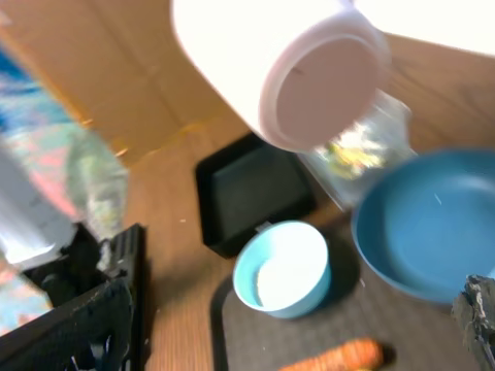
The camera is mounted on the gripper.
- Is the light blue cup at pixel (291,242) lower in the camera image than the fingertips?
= no
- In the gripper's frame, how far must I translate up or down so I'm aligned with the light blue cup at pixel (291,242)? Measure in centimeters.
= 18.2 down
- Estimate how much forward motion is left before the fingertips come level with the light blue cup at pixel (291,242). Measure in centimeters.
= 29.7
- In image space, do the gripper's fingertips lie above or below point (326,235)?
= below
